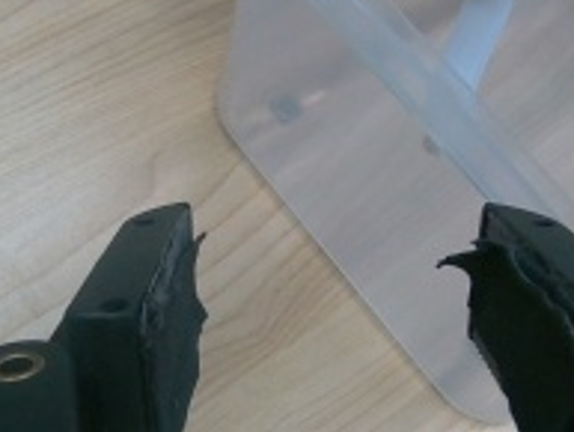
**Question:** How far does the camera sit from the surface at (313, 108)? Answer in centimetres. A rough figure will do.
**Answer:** about 20 centimetres

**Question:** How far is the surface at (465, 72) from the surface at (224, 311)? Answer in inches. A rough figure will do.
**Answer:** about 4 inches

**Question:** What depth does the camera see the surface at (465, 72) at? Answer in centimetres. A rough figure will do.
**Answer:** about 15 centimetres

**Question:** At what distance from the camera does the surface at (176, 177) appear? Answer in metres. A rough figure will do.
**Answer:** about 0.24 metres

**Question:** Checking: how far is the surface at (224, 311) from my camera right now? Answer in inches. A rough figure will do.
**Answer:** about 9 inches

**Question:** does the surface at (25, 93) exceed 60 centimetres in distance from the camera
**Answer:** no

